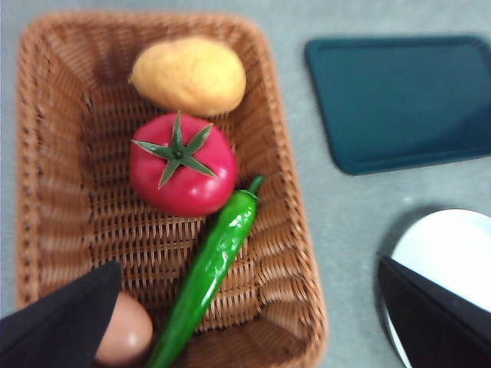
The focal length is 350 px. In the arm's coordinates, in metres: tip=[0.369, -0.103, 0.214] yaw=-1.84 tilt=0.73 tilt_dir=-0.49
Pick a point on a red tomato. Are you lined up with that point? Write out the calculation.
Red tomato: pixel (192, 193)
Spot straight below the gripper: (213, 292)
Offset right in the picture: about -0.021 m
Offset up in the picture: about 0.066 m
Picture right, in the arm's axes = (cos(yaw), sin(yaw)) = (cos(-1.84), sin(-1.84)) = (-0.266, -0.964)
Picture up, in the arm's axes = (-sin(yaw), cos(yaw)) = (0.964, -0.266)
Move = offset right * picture right + offset up * picture up = -0.021 * (-0.266, -0.964) + 0.066 * (0.964, -0.266) = (0.069, 0.003) m
Goal = tip + move = (0.369, -0.103) + (0.069, 0.003) = (0.438, -0.100) m
Distance to move = sqrt(0.069^2 + 0.003^2) = 0.069 m
Lined up (within 0.02 m)? 0.069 >= 0.02, so no
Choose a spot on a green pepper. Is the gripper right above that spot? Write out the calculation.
Green pepper: pixel (227, 235)
Spot straight below the gripper: (213, 292)
Offset right in the picture: about 0.009 m
Offset up in the picture: about 0.043 m
Picture right, in the arm's axes = (cos(yaw), sin(yaw)) = (cos(-1.84), sin(-1.84)) = (-0.266, -0.964)
Picture up, in the arm's axes = (-sin(yaw), cos(yaw)) = (0.964, -0.266)
Move = offset right * picture right + offset up * picture up = 0.009 * (-0.266, -0.964) + 0.043 * (0.964, -0.266) = (0.039, -0.020) m
Goal = tip + move = (0.369, -0.103) + (0.039, -0.020) = (0.408, -0.123) m
Distance to move = sqrt(0.039^2 + (-0.020)^2) = 0.044 m
Lined up (within 0.02 m)? 0.044 >= 0.02, so no
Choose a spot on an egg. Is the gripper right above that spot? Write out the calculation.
Egg: pixel (126, 339)
Spot straight below the gripper: (213, 292)
Offset right in the picture: about -0.058 m
Offset up in the picture: about -0.031 m
Picture right, in the arm's axes = (cos(yaw), sin(yaw)) = (cos(-1.84), sin(-1.84)) = (-0.266, -0.964)
Picture up, in the arm's axes = (-sin(yaw), cos(yaw)) = (0.964, -0.266)
Move = offset right * picture right + offset up * picture up = -0.058 * (-0.266, -0.964) + (-0.031) * (0.964, -0.266) = (-0.014, 0.064) m
Goal = tip + move = (0.369, -0.103) + (-0.014, 0.064) = (0.355, -0.039) m
Distance to move = sqrt((-0.014)^2 + 0.064^2) = 0.066 m
Lined up (within 0.02 m)? 0.066 >= 0.02, so no
